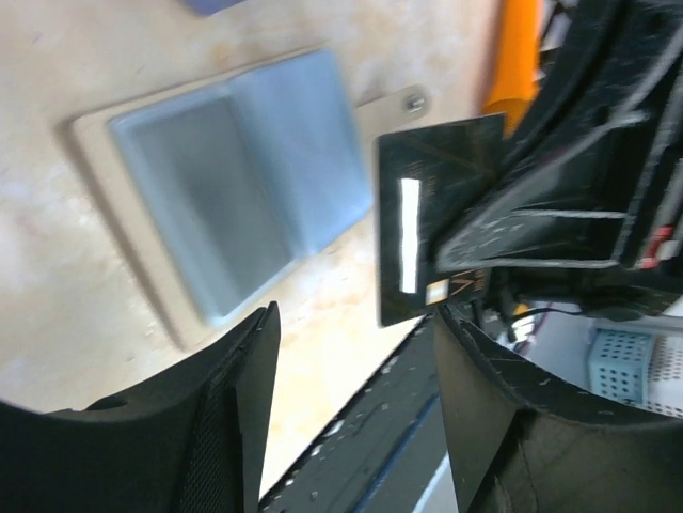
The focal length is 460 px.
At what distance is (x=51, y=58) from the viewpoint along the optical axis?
0.163m

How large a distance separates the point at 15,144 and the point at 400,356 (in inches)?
10.19

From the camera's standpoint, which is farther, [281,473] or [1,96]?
[281,473]

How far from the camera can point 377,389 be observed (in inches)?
12.37

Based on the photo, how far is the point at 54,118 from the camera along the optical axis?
0.164 m

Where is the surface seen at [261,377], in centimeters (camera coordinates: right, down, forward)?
(-1.9, 2.9, 11.0)

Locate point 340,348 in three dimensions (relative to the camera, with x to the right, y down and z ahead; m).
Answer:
(0.000, 0.057, 0.286)

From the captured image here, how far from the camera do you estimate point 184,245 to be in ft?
0.640

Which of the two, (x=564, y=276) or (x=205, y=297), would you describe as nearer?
(x=205, y=297)

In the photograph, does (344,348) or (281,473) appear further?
(344,348)

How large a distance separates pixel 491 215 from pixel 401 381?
0.623 feet

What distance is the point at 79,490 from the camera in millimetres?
45

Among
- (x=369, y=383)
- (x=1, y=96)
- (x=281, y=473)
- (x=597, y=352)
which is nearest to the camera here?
(x=1, y=96)

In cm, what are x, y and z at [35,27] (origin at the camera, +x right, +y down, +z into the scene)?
(-10.4, -7.8, 15.9)

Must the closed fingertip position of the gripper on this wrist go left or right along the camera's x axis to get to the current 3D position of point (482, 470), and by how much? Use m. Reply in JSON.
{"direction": "right", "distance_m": 0.021}

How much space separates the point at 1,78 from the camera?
153 millimetres

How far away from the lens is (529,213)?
0.182m

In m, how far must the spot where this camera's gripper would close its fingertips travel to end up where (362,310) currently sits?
0.153

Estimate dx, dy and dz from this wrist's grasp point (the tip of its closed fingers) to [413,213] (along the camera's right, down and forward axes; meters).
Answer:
(0.022, -0.036, 0.023)

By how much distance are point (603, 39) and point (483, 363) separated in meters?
0.146

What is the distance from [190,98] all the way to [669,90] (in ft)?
0.607

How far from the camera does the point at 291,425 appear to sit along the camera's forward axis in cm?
25.6

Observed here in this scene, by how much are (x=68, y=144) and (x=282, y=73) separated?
10.8 centimetres

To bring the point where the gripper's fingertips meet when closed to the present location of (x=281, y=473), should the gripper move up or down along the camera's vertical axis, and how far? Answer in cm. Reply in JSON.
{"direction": "down", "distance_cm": 9.9}

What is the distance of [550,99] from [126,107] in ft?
0.547

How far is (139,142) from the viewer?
180mm

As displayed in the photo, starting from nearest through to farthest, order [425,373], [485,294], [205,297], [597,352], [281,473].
[205,297]
[281,473]
[425,373]
[485,294]
[597,352]
